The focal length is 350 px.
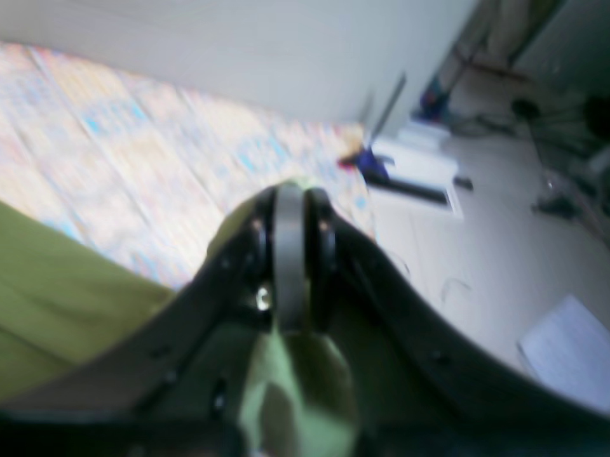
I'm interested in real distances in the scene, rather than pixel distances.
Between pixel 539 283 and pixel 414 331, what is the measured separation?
0.72 meters

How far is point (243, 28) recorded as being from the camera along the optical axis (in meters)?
0.56

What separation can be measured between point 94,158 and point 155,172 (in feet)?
0.28

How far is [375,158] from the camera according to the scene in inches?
25.93

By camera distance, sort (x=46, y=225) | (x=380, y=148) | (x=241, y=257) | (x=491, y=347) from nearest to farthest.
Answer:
(x=241, y=257)
(x=46, y=225)
(x=491, y=347)
(x=380, y=148)

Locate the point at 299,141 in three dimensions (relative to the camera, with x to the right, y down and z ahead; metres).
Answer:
(-0.011, -0.169, 0.674)

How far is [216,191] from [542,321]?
0.58 m

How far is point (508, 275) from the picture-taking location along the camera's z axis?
0.63 m

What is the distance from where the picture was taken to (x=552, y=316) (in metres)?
0.60

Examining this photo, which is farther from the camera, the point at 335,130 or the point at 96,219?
the point at 335,130

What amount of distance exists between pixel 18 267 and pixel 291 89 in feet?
1.63

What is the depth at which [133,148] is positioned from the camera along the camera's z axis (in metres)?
0.54

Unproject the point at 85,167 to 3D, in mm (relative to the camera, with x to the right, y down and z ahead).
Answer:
(-315, -87, 492)

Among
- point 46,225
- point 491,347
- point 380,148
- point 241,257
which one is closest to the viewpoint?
point 241,257

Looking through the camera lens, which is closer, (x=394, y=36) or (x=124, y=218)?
(x=124, y=218)

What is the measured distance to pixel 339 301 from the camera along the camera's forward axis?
0.286 ft

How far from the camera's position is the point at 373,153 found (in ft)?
2.15

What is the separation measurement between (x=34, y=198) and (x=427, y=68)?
62.9 cm

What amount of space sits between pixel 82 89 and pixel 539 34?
2.849 ft

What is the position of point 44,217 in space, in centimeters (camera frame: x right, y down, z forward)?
(-32.9, -1.4, 43.0)

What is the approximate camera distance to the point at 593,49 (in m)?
0.72

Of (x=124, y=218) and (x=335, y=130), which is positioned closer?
(x=124, y=218)

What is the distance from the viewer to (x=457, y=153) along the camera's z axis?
829 mm
